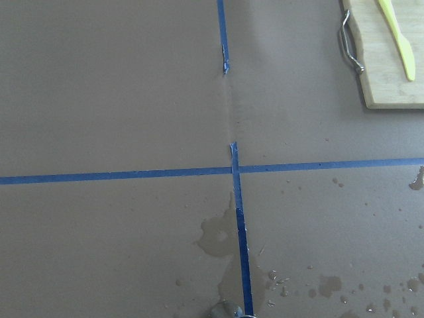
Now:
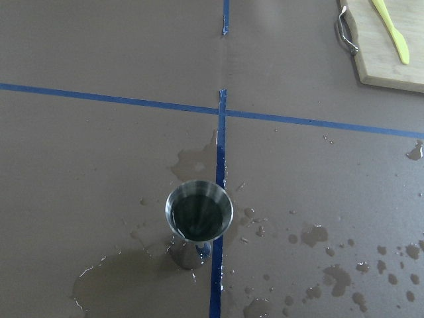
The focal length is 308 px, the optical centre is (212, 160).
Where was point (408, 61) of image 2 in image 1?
[414, 78]
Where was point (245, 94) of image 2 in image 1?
[255, 144]
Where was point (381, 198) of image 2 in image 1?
[386, 237]
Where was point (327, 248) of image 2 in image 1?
[341, 296]
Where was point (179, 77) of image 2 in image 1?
[187, 135]
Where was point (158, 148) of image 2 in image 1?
[182, 223]
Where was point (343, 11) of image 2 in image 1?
[347, 17]
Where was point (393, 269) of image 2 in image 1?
[396, 305]
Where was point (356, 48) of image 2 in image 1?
[361, 68]
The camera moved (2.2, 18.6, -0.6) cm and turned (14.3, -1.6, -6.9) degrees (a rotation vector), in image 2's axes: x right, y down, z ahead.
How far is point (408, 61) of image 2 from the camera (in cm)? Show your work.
Same point in image 1: (414, 78)
Lens distortion: small
With the camera's turn undone = (414, 78) rotated by (-14.3, 1.6, 6.9) degrees = (425, 181)
Shift in y = 181 - 61 = 120 px
Pixels from centre = 181 - 160 = 21 px
Depth = (focal length * move down - pixels from centre * move ahead) / shift = (308 * 18.6 - 21 * (-0.6)) / 120 = (5728.8 - (-12.6)) / 120 = 5741.4 / 120 = 47.8 cm
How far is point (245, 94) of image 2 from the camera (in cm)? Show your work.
Same point in image 1: (255, 144)
Lens distortion: small
With the camera's turn undone = (255, 144) rotated by (-14.3, 1.6, 6.9) degrees = (262, 228)
Shift in y = 228 - 94 = 134 px
Pixels from centre = 228 - 160 = 68 px
Depth = (focal length * move down - pixels from centre * move ahead) / shift = (308 * 18.6 - 68 * (-0.6)) / 134 = (5728.8 - (-40.8)) / 134 = 5769.6 / 134 = 43.1 cm
